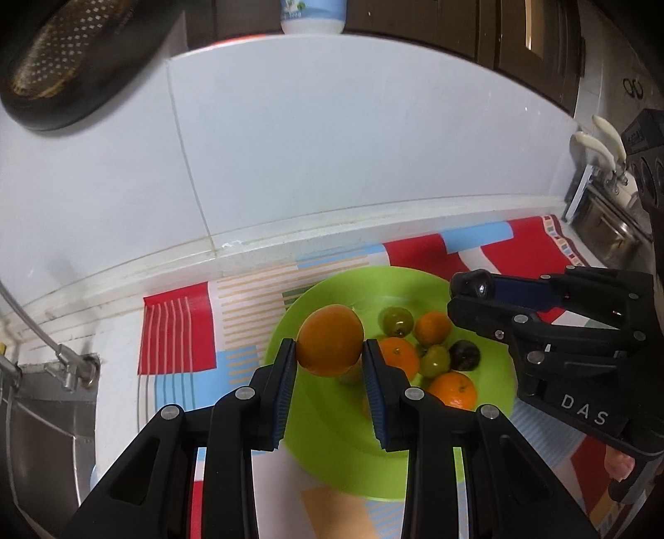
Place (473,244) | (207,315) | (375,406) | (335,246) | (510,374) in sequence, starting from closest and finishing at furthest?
(375,406)
(510,374)
(207,315)
(335,246)
(473,244)

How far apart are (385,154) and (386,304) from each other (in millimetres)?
153

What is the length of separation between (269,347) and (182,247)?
0.475ft

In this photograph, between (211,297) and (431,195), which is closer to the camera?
(211,297)

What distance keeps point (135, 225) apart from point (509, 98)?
0.462 meters

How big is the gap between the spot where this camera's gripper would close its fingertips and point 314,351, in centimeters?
2.4

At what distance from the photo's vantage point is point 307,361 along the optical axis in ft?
0.359

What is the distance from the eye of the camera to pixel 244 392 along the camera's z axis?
0.078 m

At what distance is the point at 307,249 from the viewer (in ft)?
0.897

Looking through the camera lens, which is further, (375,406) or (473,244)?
(473,244)

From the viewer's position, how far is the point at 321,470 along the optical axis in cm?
13.8

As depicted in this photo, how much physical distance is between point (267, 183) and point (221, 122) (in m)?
0.074

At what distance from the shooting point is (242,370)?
0.208 metres

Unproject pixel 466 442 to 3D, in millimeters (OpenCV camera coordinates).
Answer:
(45, 52, 62)

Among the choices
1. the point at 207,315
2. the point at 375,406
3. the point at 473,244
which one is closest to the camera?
the point at 375,406

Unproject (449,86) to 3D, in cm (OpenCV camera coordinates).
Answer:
(12.5, -20.3, 18.5)

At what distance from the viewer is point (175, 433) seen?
0.056m

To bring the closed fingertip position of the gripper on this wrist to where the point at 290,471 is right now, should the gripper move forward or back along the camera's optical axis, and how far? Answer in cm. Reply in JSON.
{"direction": "forward", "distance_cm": 1.9}

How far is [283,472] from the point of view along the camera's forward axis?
0.488ft

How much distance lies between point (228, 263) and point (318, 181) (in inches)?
4.95

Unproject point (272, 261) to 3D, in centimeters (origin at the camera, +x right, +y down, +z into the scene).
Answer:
(-6.1, -2.2, 26.9)

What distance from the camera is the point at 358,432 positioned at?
167 mm

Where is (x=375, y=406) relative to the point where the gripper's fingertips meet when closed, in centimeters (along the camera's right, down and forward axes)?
(1.7, 1.0, -4.8)

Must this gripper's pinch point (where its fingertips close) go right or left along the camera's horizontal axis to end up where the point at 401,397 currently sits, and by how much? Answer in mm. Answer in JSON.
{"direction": "right", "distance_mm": 24}

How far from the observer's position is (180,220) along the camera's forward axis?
0.217 metres

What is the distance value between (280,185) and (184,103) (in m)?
0.122

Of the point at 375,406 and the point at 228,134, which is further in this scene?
the point at 228,134
